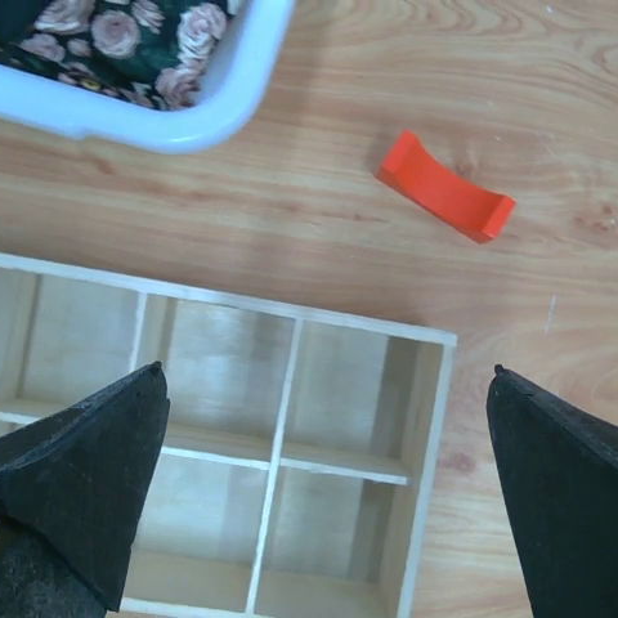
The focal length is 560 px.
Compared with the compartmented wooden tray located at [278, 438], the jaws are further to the right in the image.
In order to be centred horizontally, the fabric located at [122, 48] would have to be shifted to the right.
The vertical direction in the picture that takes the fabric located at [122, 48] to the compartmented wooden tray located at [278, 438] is down.
